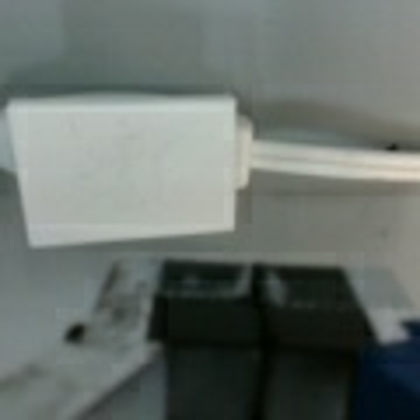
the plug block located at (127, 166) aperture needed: 1.2 inches
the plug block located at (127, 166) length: 1.9 inches
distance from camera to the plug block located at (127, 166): 4.3 inches
